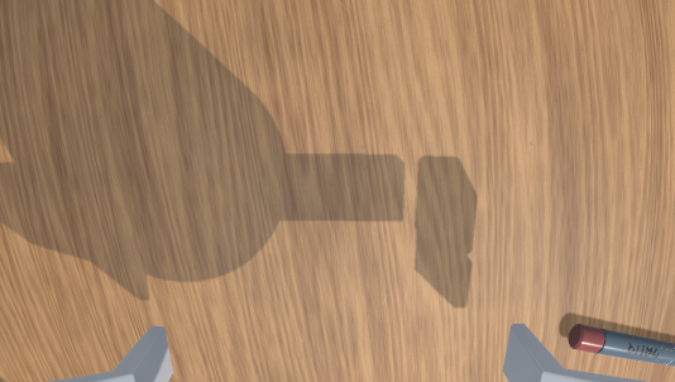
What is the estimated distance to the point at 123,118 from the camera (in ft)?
0.455

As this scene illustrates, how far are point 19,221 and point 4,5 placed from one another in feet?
0.273

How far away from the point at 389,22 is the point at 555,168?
7.1 centimetres

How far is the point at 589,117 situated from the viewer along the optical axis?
0.446 ft

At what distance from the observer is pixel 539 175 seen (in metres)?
0.141

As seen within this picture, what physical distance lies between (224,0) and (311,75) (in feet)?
0.118

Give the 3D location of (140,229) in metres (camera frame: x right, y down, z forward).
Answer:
(-0.068, 0.013, 0.148)

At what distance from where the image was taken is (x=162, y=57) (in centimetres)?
13.4

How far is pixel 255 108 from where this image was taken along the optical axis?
138mm

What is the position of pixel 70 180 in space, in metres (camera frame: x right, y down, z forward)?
(-0.095, -0.004, 0.144)

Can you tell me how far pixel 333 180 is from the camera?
5.61 inches

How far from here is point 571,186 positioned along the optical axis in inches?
5.57

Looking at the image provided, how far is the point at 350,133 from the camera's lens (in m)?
0.139

